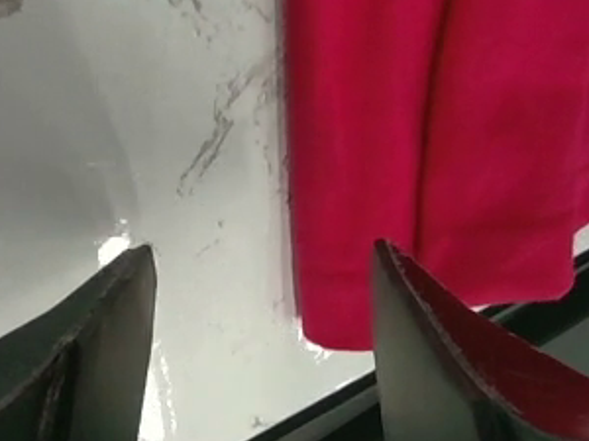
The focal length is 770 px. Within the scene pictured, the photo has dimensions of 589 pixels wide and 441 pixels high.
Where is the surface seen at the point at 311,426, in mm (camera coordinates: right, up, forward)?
(5, -62, 237)

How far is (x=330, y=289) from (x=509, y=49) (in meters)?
0.070

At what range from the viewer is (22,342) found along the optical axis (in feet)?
0.311

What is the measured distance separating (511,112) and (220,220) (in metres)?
0.074

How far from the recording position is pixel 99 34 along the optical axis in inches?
5.14

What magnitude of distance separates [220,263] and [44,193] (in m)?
0.049

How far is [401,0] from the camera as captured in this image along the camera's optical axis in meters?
0.158

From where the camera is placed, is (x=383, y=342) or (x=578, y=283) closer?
(x=383, y=342)

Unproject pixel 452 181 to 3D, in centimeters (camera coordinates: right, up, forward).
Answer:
(3.8, 1.0, 18.6)

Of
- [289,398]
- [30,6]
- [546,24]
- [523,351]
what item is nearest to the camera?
[523,351]

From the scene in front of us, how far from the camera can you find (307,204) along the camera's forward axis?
0.574 ft

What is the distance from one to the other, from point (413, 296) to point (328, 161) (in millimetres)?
65

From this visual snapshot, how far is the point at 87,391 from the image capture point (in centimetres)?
9.3

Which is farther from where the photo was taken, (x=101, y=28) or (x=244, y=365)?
(x=244, y=365)

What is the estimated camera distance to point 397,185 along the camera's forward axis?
7.16 inches

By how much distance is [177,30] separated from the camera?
13.9cm

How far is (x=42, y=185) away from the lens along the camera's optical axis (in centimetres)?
13.9

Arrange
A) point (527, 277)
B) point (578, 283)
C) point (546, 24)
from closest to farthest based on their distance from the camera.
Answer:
point (546, 24)
point (527, 277)
point (578, 283)

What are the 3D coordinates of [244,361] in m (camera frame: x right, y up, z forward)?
(-0.013, -0.036, 0.201)

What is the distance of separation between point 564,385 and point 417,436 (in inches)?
0.94

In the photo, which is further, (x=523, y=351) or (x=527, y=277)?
(x=527, y=277)

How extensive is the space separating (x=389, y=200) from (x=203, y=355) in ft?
0.193

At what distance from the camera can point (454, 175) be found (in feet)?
0.609
